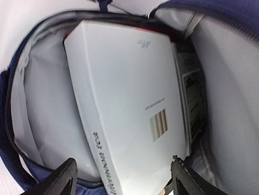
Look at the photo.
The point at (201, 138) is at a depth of 25.4 centimetres.
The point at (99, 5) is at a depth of 23.0 centimetres.
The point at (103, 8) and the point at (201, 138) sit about 33.7 centimetres from each other.
